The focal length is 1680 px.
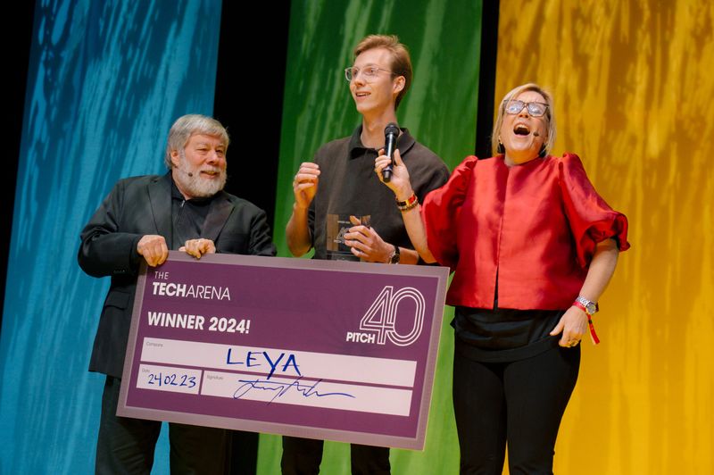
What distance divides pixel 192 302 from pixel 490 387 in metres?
1.09

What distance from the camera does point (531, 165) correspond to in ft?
16.1

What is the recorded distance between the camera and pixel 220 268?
17.3ft

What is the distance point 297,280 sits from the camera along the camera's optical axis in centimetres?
510

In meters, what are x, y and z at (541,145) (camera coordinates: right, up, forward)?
(0.55, 0.27, 4.98)

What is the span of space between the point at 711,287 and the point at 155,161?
2772mm

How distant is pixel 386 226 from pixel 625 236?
90 centimetres

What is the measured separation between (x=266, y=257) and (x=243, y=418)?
0.54 m

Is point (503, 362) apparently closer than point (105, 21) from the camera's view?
Yes

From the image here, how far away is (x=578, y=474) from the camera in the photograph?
7.08 m

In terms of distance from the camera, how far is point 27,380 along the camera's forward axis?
8328 millimetres

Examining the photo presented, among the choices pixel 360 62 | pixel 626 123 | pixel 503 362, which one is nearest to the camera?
pixel 503 362

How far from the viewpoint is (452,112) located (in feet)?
25.4

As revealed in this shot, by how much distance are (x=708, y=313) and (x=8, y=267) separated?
3648 mm

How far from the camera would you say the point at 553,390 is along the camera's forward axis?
4555 mm

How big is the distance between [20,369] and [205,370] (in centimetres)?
347

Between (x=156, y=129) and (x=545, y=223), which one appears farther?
(x=156, y=129)

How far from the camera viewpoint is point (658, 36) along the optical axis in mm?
7187

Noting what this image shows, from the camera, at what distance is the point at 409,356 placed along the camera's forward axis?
15.6 ft

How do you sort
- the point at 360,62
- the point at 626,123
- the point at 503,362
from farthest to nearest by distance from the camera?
the point at 626,123 > the point at 360,62 > the point at 503,362

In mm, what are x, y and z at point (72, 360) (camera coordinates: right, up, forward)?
(-1382, -597, 8172)

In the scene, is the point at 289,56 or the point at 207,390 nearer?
the point at 207,390

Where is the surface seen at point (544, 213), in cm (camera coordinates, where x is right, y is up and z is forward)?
(53, 7, 474)
